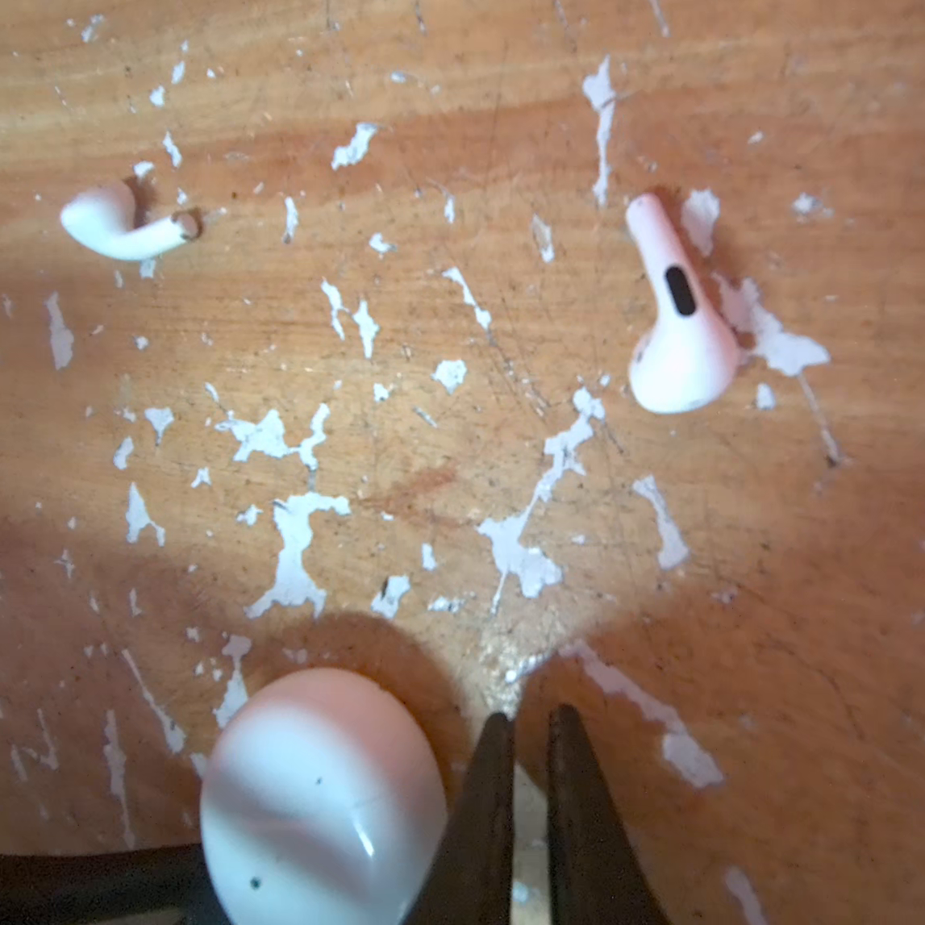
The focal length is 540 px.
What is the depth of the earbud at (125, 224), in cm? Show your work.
Real size: about 2.5 cm
Opposite edges: (72, 200), (175, 247)
Apparent size = sqrt((175 - 72)^2 + (247 - 200)^2) = 113 px
Depth = focal length * real size / apparent size = 540 * 2.5 / 113 = 11.9 cm
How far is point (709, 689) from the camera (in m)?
0.089
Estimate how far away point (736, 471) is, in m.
0.088
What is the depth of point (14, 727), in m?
0.156
